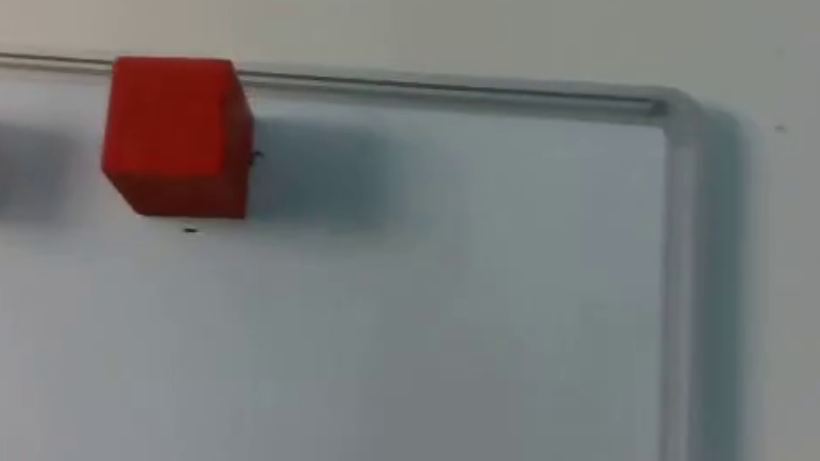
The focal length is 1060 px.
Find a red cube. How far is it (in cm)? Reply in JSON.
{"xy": [178, 114], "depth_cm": 42.4}
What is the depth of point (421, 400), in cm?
43.6
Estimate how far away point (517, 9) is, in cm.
48.7
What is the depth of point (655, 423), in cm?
42.4
